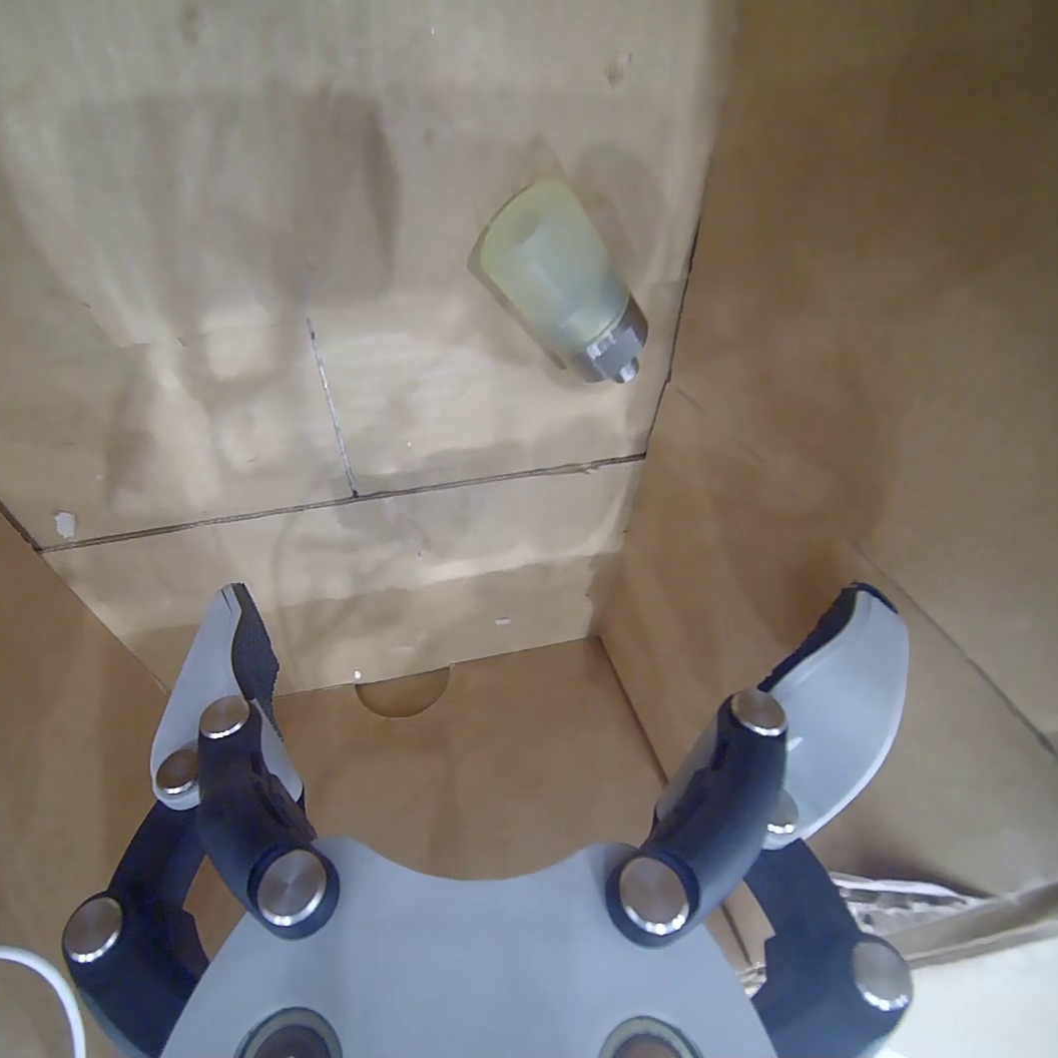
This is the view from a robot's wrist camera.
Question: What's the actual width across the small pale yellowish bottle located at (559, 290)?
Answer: approx. 3.1 cm

